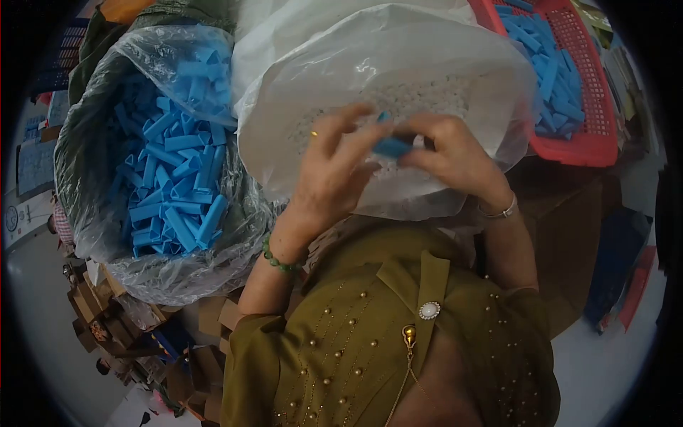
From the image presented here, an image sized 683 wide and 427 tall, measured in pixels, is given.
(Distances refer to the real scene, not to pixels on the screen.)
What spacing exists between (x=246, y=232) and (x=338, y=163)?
27.1 centimetres

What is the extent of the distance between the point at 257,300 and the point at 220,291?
0.766 ft

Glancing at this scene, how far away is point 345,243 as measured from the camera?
358 mm

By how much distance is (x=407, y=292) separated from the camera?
20.1cm

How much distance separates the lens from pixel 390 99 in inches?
10.97

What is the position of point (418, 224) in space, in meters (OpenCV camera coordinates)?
(0.133, 0.007, 0.353)

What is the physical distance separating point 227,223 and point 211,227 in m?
0.040

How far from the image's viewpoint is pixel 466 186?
0.596 ft

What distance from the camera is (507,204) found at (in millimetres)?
176

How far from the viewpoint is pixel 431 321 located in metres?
0.164

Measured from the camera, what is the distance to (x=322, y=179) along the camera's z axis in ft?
0.601

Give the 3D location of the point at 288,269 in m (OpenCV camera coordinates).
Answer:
(-0.061, 0.059, 0.255)

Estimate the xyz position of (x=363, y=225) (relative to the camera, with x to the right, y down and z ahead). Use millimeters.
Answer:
(42, 9, 387)

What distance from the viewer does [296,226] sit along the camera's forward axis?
22.4cm

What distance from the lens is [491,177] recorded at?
171mm
